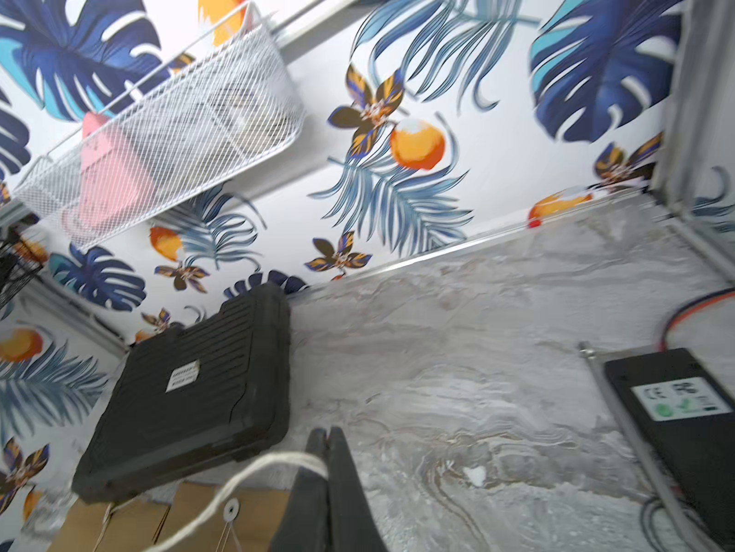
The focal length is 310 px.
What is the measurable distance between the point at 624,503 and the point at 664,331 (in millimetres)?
183

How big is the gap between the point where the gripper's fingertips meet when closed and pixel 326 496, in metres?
0.028

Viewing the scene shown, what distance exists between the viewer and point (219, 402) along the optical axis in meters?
0.435

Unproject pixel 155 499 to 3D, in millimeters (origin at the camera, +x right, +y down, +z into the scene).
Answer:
(-334, 327, 451)

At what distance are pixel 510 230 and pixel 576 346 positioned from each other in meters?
0.227

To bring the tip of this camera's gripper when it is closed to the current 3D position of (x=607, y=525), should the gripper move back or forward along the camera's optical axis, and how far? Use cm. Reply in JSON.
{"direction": "forward", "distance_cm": 20.1}

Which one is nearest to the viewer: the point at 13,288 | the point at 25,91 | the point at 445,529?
the point at 445,529

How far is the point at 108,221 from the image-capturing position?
15.35 inches

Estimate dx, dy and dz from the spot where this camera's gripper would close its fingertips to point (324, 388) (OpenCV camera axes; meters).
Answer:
(-0.060, 0.115, 0.389)

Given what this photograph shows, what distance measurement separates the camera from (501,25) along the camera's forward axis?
1.305 ft

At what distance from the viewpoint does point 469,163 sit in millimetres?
515

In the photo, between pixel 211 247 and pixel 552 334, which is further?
pixel 211 247

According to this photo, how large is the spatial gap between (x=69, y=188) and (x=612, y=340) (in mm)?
712

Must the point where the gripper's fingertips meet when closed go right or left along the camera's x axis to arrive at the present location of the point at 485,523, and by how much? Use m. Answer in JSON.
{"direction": "right", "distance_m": 0.124}

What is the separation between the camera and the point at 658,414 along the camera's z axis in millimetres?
316

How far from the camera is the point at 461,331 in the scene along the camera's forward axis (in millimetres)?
469

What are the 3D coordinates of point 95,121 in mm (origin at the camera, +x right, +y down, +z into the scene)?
(-359, -191, 362)

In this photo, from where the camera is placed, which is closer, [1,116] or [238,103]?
[238,103]

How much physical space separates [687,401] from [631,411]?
0.043m

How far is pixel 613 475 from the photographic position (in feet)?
1.038

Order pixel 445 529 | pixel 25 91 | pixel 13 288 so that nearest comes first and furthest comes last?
1. pixel 445 529
2. pixel 25 91
3. pixel 13 288

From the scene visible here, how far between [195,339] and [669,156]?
78.2 cm

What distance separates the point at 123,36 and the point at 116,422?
55.2 cm

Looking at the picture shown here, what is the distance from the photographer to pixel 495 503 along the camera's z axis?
0.328 meters

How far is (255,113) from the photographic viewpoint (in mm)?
342

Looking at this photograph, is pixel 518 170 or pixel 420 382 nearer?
pixel 420 382

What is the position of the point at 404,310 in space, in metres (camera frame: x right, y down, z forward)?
(0.059, 0.054, 0.531)
